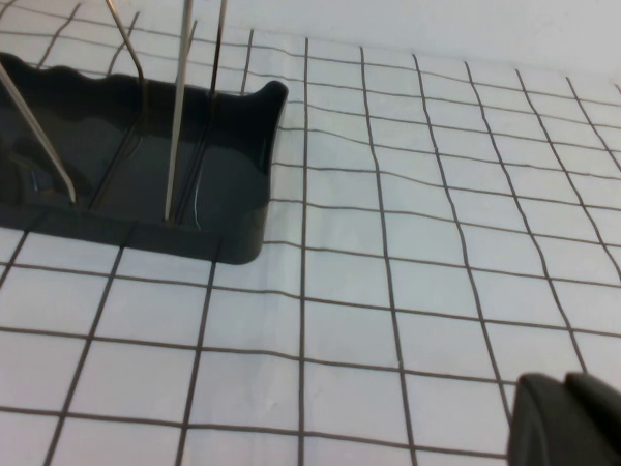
Which one's nearer, pixel x=287, y=59 or pixel x=229, y=108?

pixel x=229, y=108

Measure the straight-line distance from pixel x=592, y=248 to pixel x=273, y=331. No need to be exact.

about 22 centimetres

Who's closer to the camera, the rack at x=126, y=165 or pixel x=413, y=445?

pixel x=413, y=445

I need the depth offset of pixel x=273, y=331 relative to pixel x=248, y=433, please. No need to be exact.

about 4 centimetres

Work out how far pixel x=582, y=282 is from the camera's viewpoint. No need to be exact.

about 38 centimetres

